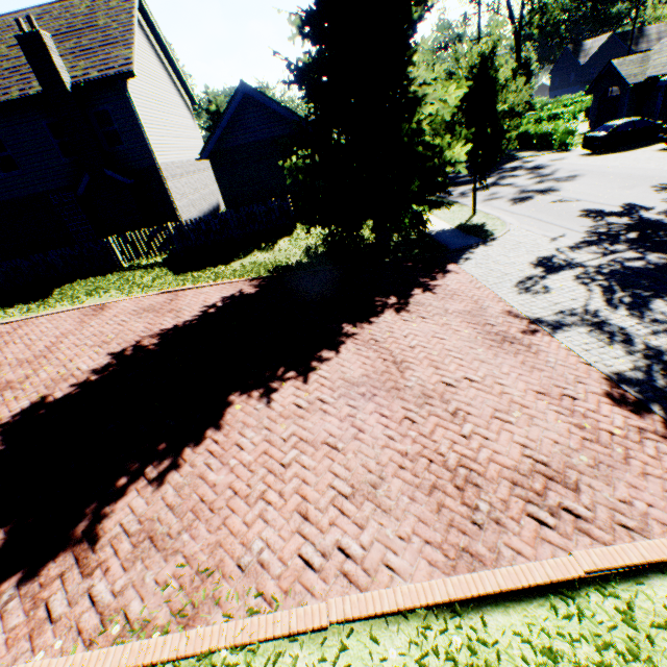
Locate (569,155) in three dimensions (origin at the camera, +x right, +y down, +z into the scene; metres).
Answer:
(16.48, -12.40, 23.28)

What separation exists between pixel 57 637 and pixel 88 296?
1190cm

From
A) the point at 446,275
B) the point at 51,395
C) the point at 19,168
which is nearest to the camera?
the point at 51,395

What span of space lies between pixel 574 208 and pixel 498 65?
20.3 feet

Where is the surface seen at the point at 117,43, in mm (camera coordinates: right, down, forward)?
(-9549, -12817, 14727)

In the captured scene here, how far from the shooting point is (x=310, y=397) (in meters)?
5.92

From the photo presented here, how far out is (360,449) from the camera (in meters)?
4.83

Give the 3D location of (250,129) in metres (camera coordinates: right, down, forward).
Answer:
(-3.86, -9.49, 15.54)

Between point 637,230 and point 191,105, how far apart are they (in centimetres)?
2635

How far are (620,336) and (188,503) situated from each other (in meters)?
8.03

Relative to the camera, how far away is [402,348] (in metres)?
7.04

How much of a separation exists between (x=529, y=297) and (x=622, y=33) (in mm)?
105389

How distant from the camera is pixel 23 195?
16.0 metres

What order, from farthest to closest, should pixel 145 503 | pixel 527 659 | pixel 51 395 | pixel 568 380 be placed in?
pixel 51 395 → pixel 568 380 → pixel 145 503 → pixel 527 659

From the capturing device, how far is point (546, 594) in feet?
10.6

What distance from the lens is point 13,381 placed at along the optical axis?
24.7ft

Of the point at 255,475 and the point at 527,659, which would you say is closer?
the point at 527,659

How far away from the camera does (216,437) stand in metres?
5.27

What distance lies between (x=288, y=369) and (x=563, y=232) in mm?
10946

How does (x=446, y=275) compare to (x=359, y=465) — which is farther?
(x=446, y=275)

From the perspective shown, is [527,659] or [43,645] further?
[43,645]

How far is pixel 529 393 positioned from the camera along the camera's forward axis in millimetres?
5547

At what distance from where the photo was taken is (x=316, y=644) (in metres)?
3.01
